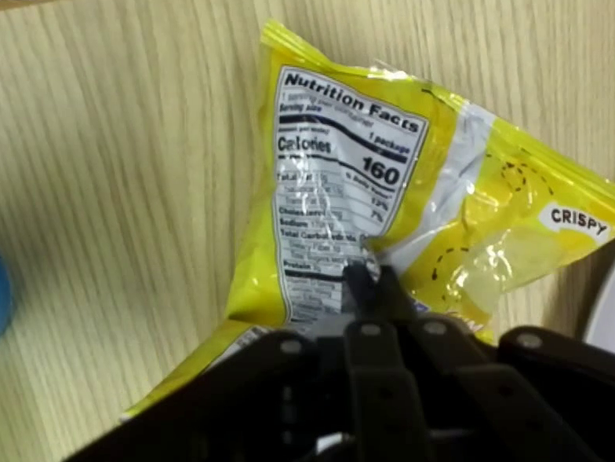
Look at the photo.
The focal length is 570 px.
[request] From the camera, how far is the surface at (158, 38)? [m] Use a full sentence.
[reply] The surface at (158, 38) appears at a camera distance of 0.203 m.
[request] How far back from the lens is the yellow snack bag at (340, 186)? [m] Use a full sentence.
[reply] The yellow snack bag at (340, 186) lies at roughly 0.171 m from the camera.
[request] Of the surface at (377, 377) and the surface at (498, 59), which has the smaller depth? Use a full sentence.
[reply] Comparing the surface at (377, 377) with the surface at (498, 59), the nearer to the camera is the surface at (377, 377).
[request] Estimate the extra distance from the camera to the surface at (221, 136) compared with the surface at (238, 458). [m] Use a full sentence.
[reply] Relative to the camera, the surface at (221, 136) is deeper than the surface at (238, 458) by 0.106 m.
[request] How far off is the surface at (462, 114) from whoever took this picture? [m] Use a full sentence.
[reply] The surface at (462, 114) sits 0.171 m from the camera.
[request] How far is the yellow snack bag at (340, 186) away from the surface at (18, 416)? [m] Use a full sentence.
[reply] The segment joining the yellow snack bag at (340, 186) and the surface at (18, 416) has a length of 0.167 m.
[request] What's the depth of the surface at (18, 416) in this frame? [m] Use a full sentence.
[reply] Along the camera's viewing axis, the surface at (18, 416) is 0.227 m out.
